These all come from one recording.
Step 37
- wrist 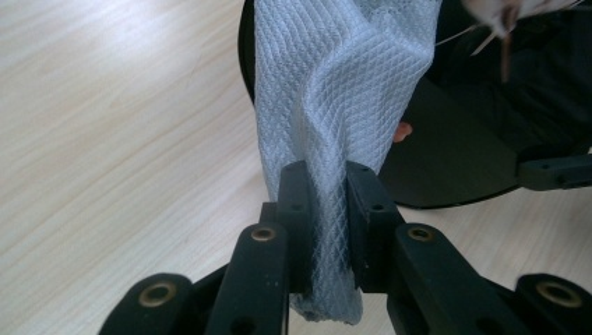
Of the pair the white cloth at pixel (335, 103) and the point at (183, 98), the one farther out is the point at (183, 98).
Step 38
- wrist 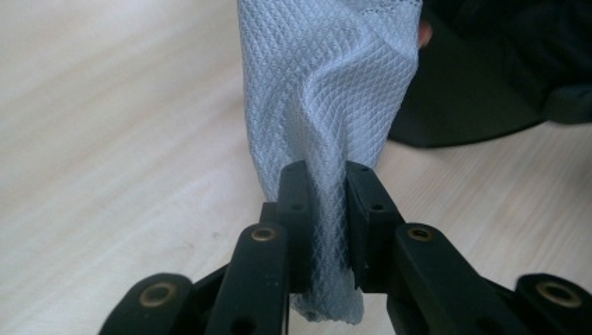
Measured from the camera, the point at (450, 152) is 22.8 centimeters away.
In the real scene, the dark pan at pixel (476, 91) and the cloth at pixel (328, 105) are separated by 21.2 centimeters, point to point.
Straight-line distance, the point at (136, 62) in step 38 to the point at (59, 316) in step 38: 15.6 centimeters.
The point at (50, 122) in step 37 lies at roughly 24.1 centimeters from the camera.
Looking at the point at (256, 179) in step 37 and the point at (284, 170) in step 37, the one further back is the point at (256, 179) in step 37.
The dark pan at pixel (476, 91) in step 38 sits 25.0 centimeters from the camera.
